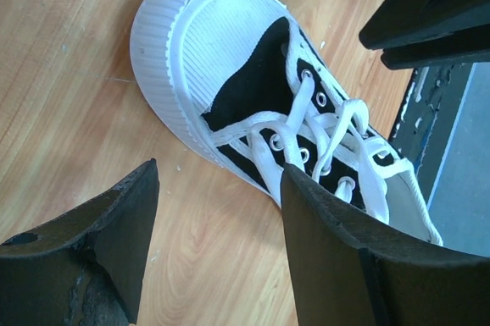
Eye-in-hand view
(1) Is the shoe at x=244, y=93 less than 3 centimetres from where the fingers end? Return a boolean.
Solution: false
